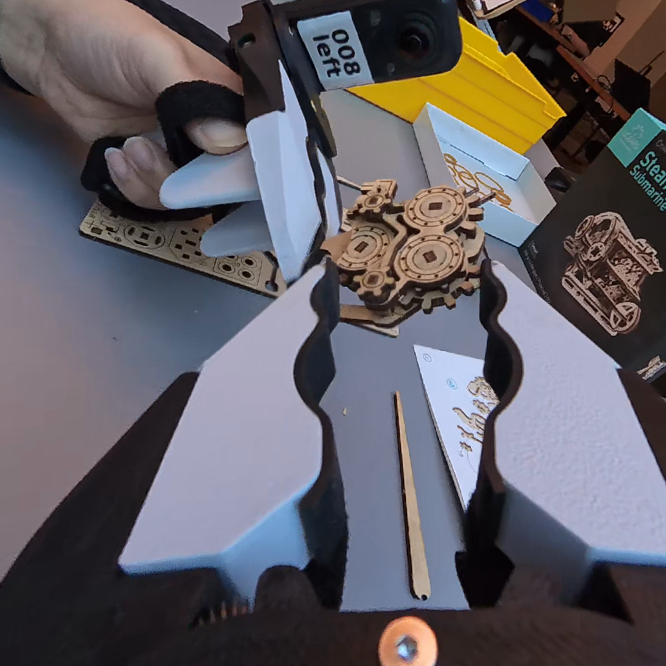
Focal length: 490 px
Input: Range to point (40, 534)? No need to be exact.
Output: 0.07 m
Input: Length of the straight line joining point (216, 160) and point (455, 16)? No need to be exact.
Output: 0.14 m
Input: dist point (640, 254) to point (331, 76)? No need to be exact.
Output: 0.26 m
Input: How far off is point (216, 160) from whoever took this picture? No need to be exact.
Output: 0.20 m
